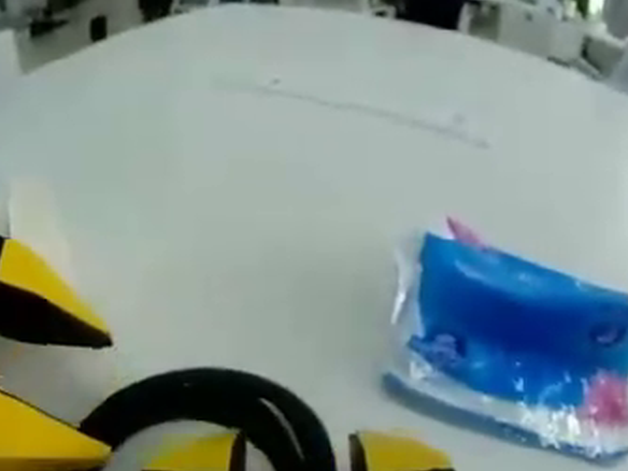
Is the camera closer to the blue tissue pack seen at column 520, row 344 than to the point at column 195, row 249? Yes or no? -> yes
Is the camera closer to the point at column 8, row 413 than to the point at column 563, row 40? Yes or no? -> yes
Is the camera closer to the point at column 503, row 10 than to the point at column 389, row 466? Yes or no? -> no
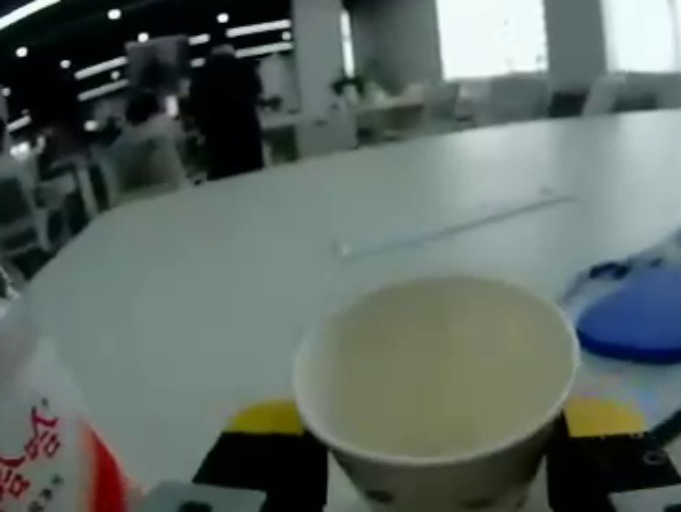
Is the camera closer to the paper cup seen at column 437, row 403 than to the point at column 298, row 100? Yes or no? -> yes
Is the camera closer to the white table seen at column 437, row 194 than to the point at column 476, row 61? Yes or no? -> yes
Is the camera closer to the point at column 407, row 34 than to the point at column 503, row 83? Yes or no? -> no
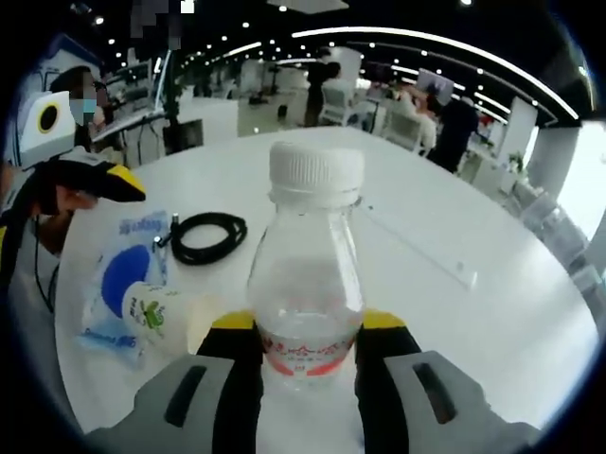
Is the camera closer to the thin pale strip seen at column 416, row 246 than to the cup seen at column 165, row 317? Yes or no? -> no
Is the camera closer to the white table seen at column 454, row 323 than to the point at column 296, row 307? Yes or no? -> no
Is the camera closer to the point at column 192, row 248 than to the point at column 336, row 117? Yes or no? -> yes
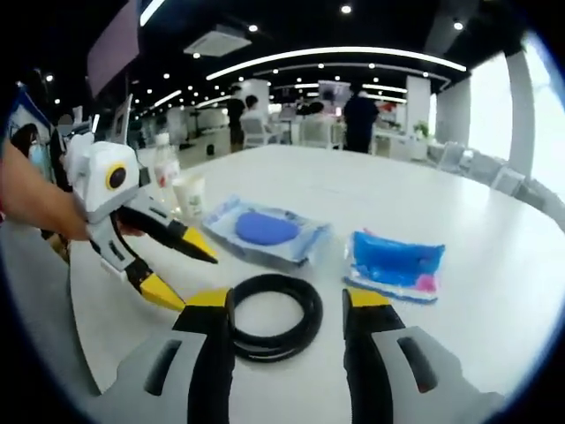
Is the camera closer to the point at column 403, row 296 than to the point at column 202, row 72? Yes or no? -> yes
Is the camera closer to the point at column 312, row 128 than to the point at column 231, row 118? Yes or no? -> yes
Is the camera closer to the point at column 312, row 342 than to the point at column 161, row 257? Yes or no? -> yes
